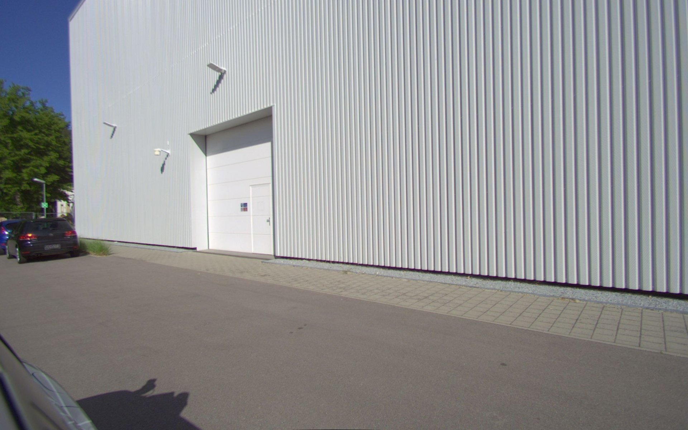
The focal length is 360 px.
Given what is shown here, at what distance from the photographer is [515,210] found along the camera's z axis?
238 inches

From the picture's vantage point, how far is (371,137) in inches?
317

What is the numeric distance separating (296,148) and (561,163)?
6.16 m

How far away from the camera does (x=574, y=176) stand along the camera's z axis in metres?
5.53

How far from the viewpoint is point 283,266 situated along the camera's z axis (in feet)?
30.6

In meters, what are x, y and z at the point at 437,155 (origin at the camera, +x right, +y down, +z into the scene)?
(1.92, -1.10, 6.95)

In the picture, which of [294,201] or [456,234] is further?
[294,201]

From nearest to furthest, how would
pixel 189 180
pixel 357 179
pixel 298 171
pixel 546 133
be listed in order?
1. pixel 546 133
2. pixel 357 179
3. pixel 298 171
4. pixel 189 180

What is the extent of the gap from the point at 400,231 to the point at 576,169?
10.8ft

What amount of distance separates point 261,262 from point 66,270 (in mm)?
5742

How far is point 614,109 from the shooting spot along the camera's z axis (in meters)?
5.18

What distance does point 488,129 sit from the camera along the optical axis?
6291mm

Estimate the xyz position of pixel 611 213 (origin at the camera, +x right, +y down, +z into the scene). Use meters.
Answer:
(3.98, -0.01, 5.22)

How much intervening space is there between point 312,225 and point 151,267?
4.75 m

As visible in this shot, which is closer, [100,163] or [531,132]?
[531,132]

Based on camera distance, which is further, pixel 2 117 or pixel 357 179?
pixel 2 117

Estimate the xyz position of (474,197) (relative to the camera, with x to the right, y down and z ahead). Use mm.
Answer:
(2477, -290, 6500)

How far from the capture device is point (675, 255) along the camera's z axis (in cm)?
480

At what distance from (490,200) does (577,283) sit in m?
1.84

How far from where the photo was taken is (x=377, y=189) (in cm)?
795

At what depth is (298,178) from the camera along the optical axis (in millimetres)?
9545

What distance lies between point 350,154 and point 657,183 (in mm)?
5446

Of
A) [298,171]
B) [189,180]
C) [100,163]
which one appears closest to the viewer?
[298,171]
